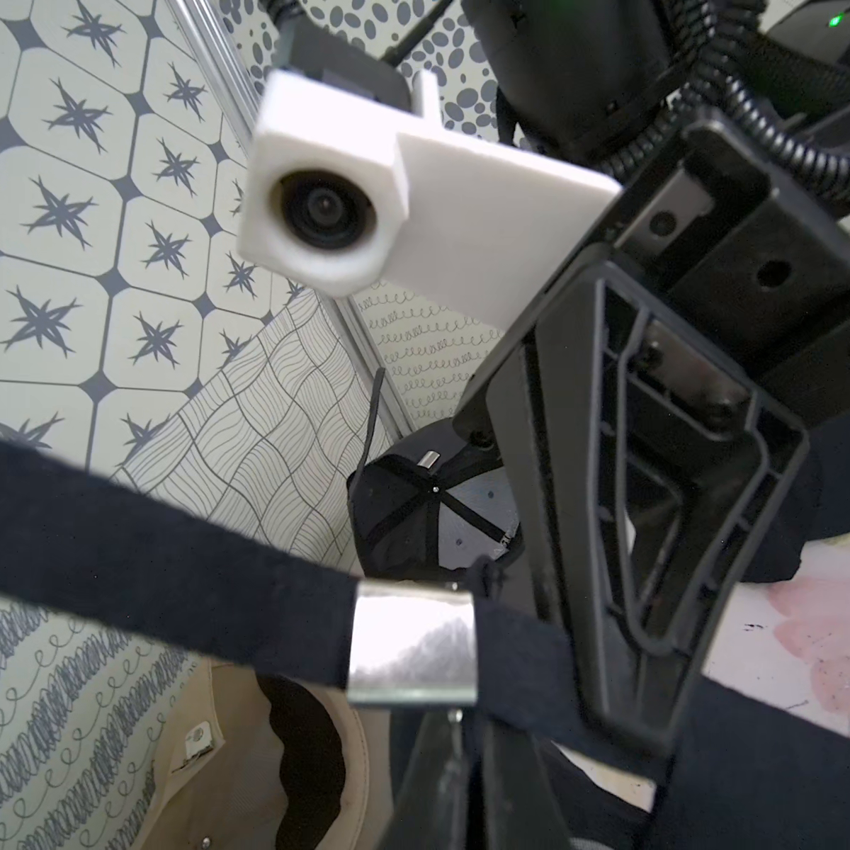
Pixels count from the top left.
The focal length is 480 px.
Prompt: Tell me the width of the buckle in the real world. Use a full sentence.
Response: The breadth of the buckle is about 0.019 m.

